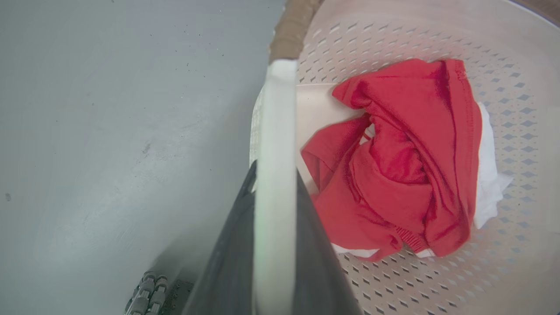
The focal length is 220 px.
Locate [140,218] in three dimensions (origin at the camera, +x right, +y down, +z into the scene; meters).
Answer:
(-0.165, 0.080, 0.252)

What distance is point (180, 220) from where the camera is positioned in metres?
0.264

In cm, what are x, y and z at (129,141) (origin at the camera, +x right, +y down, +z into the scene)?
(-17.6, -1.1, 25.0)

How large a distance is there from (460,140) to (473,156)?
21 mm

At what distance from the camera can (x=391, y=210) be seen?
0.707 ft

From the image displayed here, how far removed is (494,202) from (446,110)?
13.1 cm

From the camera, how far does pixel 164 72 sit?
0.853 ft

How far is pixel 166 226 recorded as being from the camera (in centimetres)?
26.0

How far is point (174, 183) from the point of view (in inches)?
10.23

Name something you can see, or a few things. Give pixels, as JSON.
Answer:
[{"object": "laundry basket", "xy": [503, 271]}]

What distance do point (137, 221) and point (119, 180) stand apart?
0.052 m

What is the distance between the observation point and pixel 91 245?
24.3cm

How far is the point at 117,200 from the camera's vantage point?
24.7 cm

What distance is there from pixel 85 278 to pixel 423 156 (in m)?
0.402

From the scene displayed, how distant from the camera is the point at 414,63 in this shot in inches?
8.98
